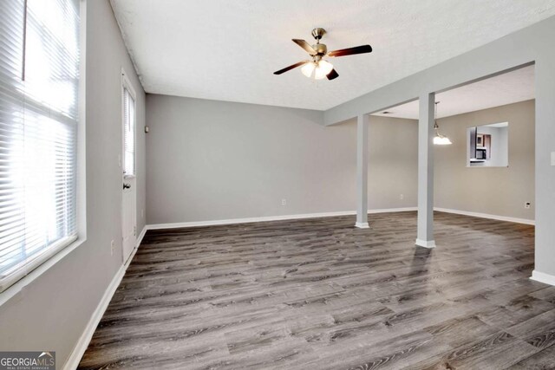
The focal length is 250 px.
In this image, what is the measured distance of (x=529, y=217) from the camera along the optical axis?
5.12 meters

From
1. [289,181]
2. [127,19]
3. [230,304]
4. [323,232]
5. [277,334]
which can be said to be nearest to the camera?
[277,334]

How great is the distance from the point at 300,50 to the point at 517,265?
3.54 m

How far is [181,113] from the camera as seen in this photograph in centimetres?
490

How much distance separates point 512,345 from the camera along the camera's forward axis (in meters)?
1.58

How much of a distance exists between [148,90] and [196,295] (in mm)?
3871

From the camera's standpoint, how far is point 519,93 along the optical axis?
462cm

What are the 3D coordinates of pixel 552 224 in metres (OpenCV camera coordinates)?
(2.60, 0.38, 2.40)

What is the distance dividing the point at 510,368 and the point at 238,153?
4.74 metres

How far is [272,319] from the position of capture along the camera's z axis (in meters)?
1.85

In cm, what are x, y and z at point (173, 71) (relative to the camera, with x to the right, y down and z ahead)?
(-150, -164, 367)

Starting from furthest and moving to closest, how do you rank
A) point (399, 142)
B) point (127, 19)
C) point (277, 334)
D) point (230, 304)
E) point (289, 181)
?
point (399, 142) > point (289, 181) > point (127, 19) > point (230, 304) > point (277, 334)

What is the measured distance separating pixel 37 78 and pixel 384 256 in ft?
11.4

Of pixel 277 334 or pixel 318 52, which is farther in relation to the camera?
pixel 318 52

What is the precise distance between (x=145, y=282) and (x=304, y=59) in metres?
3.14

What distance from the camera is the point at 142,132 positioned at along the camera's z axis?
4.31 meters

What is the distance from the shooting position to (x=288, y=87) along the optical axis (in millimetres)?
4348

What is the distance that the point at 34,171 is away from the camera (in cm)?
110

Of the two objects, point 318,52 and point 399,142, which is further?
point 399,142

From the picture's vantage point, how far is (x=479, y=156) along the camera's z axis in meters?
6.34

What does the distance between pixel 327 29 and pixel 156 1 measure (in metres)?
1.61

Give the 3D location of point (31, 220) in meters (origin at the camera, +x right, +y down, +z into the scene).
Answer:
(-1.06, 0.15, 1.10)

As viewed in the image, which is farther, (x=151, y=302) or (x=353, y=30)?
(x=353, y=30)
